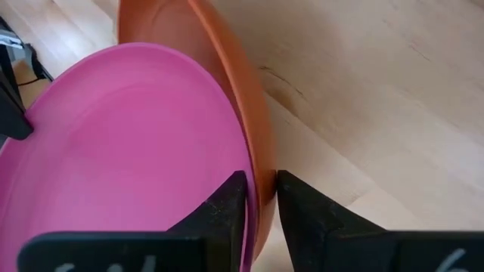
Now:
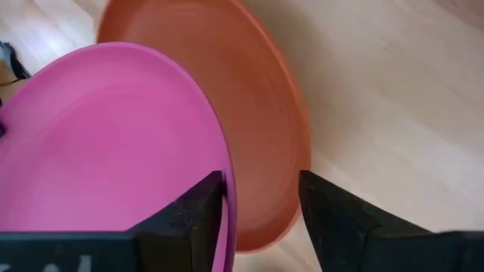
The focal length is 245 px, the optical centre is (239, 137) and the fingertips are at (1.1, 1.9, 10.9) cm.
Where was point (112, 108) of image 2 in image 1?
[135, 108]
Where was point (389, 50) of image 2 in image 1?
[415, 47]
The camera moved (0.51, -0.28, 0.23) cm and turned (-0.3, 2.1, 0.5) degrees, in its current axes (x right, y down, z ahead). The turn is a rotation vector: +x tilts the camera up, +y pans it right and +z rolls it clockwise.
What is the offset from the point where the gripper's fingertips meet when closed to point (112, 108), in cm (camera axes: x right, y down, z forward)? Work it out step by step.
In image 1: (135, 108)
Lens distortion: small
With the camera's turn undone = (135, 108) rotated by (0.3, -2.1, -0.5) degrees = (124, 107)
Disparity in x = 124 − 112 = 12 px
Pixels from centre = 124 − 239 = -115 px
Depth = (focal length × move right − pixels from centre × move ahead) ÷ disparity = (245 × 0.51 − (-115) × 0.23) ÷ 12 = (124.95 − (-26.45)) ÷ 12 = 151.4 ÷ 12 = 12.6 cm
Right of the camera = (x − centre x) × depth ÷ focal length = (112 − 239) × 12.6 ÷ 245 = -6.5 cm
Down from the camera = (y − centre y) × depth ÷ focal length = (108 − 137) × 12.6 ÷ 245 = -1.5 cm
Offset = (right, down, depth) − fingertips = (-6.5, -1.5, 12.6) − (1.1, 1.9, 10.9) = (-7.6, -3.4, 1.7) cm
Would the fingertips close on that exact spot? no
